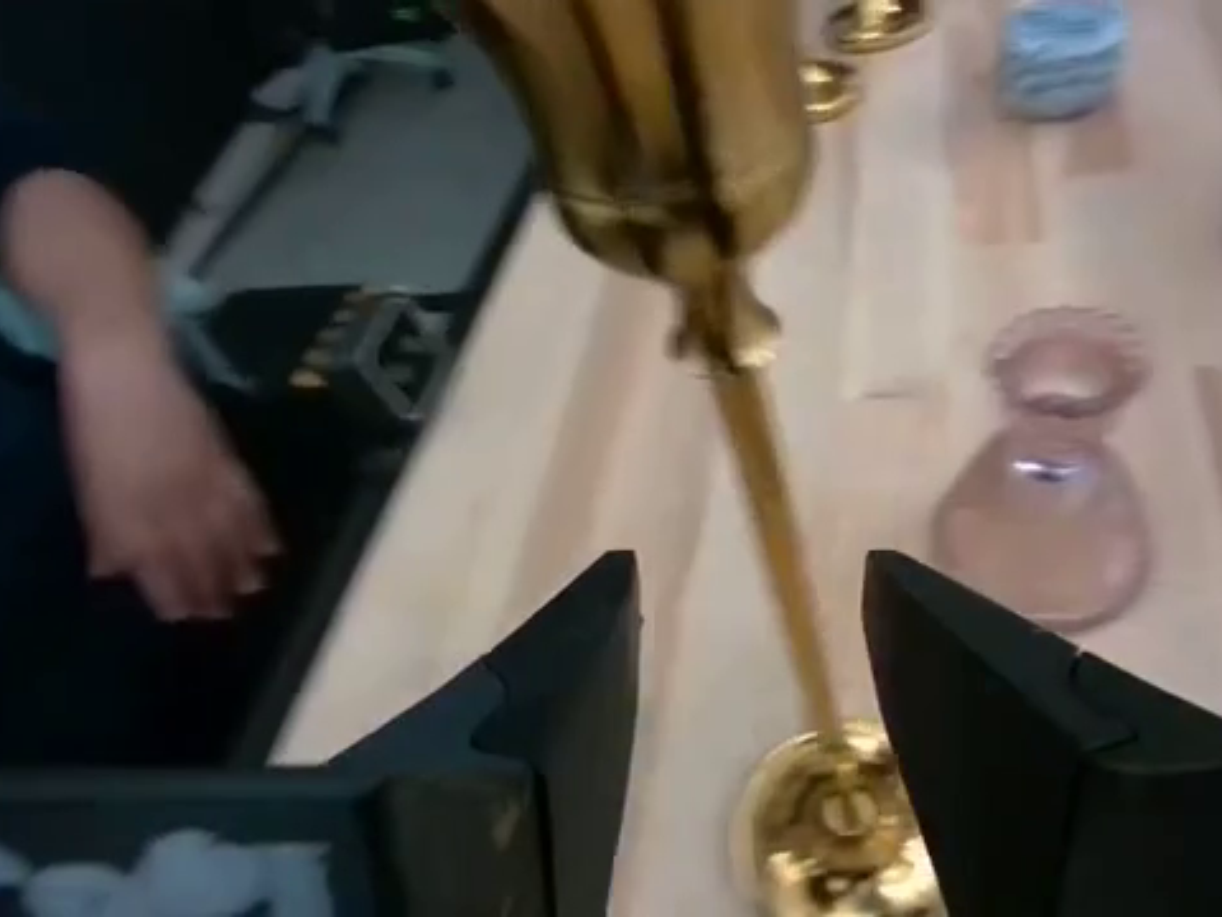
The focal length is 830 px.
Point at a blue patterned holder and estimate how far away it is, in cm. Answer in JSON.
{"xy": [1055, 59], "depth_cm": 40.2}
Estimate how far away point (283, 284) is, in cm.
219.1
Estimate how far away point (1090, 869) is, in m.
0.060
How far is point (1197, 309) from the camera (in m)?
0.329
